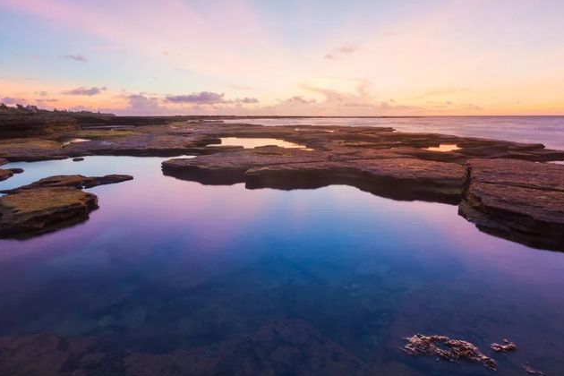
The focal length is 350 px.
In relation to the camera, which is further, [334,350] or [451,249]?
[451,249]

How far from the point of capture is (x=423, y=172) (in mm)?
17170

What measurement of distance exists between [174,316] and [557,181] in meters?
15.4

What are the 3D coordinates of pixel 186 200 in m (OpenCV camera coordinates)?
(-4.25, 0.58, 15.72)

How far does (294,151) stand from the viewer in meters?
24.8

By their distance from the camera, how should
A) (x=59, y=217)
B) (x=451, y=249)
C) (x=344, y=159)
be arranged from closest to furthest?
1. (x=451, y=249)
2. (x=59, y=217)
3. (x=344, y=159)

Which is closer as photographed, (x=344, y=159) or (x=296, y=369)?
(x=296, y=369)

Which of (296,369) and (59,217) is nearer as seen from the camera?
(296,369)

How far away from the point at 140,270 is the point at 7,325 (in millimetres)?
2839

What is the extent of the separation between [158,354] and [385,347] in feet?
12.3

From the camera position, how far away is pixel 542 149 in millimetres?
28744

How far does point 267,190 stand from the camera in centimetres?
1747

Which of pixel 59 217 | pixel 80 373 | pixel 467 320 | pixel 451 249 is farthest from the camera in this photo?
pixel 59 217

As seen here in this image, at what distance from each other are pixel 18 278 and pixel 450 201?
599 inches

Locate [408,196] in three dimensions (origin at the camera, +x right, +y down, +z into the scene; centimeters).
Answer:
(579, 39, 1605)

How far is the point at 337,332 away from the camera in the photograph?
6307mm

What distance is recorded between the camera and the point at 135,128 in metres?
59.7

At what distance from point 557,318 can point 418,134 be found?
37317 millimetres

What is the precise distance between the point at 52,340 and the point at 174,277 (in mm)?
2831

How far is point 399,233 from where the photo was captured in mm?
11649

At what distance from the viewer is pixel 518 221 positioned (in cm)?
1105

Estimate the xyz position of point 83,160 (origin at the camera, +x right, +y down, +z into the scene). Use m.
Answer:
(-15.06, -2.08, 26.78)

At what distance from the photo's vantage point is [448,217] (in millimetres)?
13191
